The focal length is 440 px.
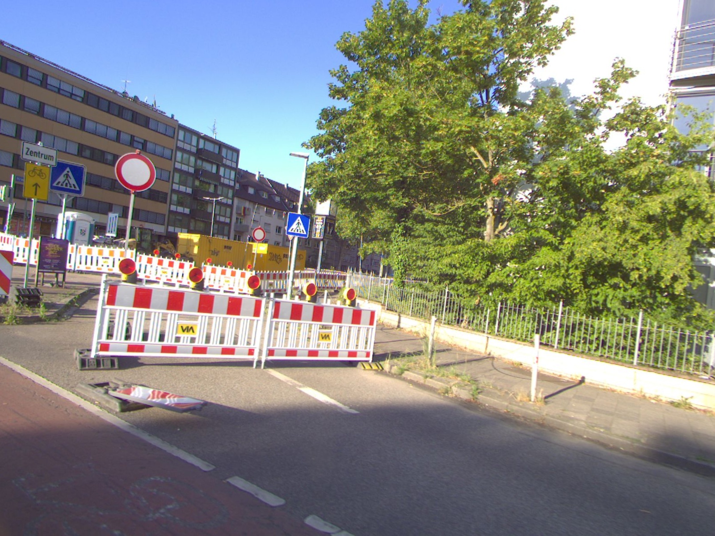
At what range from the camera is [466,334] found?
1027 cm

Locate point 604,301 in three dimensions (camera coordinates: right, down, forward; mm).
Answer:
(4895, 642, 8713)

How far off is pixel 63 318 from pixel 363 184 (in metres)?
10.6

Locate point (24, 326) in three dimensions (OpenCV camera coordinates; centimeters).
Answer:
(-545, 92, 720)

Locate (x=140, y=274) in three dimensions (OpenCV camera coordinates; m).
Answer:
(-10.42, 0.32, 21.18)

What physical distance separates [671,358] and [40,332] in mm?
11211

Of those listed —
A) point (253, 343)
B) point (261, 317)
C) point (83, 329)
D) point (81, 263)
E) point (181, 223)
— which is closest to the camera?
point (261, 317)

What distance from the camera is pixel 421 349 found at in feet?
31.4

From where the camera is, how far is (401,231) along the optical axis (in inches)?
626

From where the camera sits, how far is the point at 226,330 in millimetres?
9737

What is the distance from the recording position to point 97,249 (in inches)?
828

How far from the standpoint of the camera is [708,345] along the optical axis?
29.5 feet

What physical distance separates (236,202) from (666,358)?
67.9 m

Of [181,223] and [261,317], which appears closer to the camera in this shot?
[261,317]

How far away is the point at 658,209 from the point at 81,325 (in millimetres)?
10240

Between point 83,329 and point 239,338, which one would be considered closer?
point 83,329

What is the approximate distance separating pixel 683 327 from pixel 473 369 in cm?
380

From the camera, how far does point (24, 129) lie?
44.5m

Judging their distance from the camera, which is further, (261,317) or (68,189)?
(68,189)

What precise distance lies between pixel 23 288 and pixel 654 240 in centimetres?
1411

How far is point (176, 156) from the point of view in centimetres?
6026

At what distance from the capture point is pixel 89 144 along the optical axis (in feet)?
164

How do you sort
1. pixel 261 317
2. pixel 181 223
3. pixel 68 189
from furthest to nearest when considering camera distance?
pixel 181 223 → pixel 68 189 → pixel 261 317
